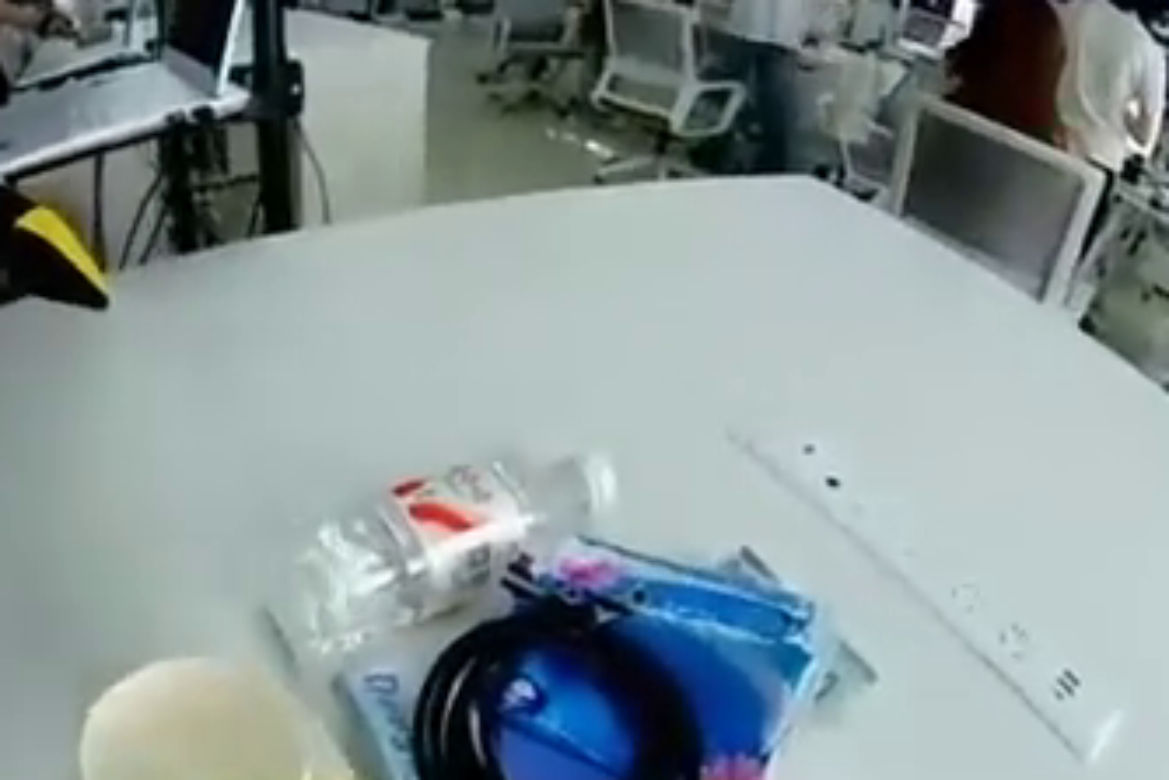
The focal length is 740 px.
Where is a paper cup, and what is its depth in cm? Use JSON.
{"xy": [197, 736], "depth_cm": 19.9}
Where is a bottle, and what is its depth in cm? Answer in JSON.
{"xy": [400, 561], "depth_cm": 30.6}
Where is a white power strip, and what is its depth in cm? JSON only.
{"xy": [810, 470], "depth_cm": 44.2}
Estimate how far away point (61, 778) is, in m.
0.253
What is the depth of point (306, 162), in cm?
191.0
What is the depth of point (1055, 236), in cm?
107.7
